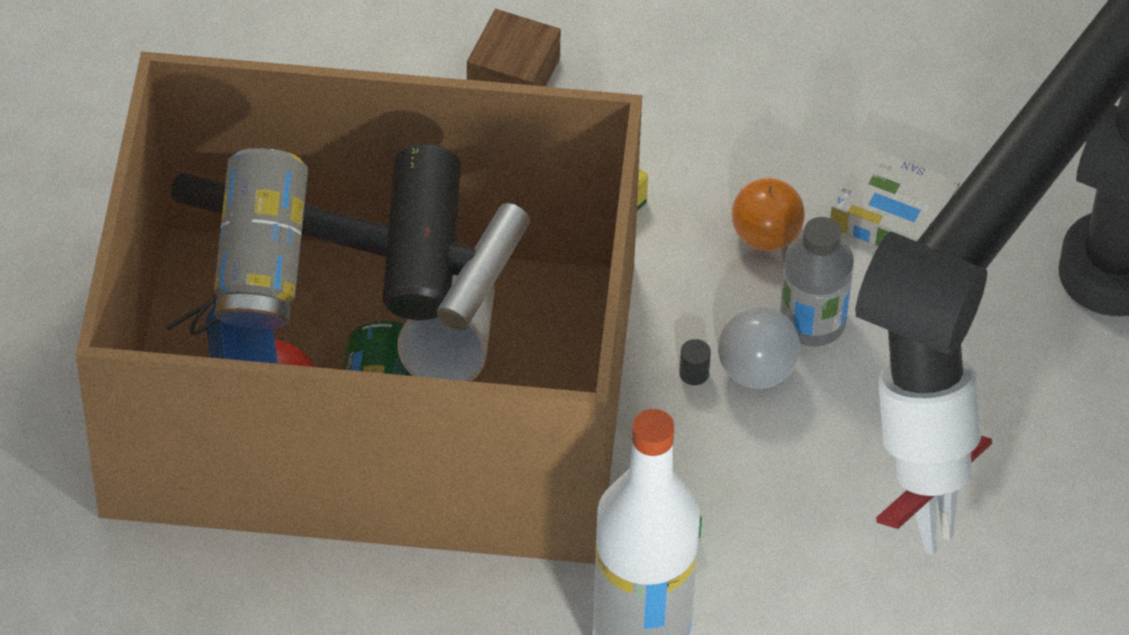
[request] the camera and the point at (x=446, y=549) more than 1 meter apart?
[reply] Yes.
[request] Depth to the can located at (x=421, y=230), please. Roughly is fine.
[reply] Maybe 3.1 meters.
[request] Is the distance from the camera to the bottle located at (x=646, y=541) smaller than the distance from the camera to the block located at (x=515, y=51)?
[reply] Yes.
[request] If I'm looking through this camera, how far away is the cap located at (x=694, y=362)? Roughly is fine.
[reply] Approximately 3.2 meters.
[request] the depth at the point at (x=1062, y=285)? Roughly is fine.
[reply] Maybe 3.3 meters.
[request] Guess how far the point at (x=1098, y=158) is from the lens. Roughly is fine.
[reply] Its depth is about 3.2 meters.
